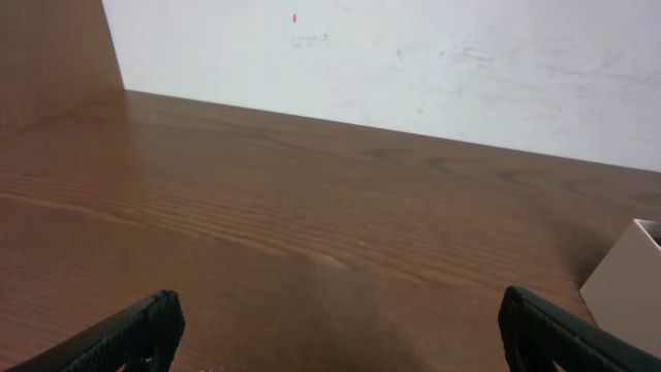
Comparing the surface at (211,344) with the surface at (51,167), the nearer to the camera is the surface at (211,344).
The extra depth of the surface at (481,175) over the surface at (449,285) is 0.182 m.
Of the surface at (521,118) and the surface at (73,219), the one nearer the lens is the surface at (73,219).
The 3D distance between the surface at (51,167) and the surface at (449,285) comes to 0.500 m.
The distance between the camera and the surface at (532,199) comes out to 0.456 m.
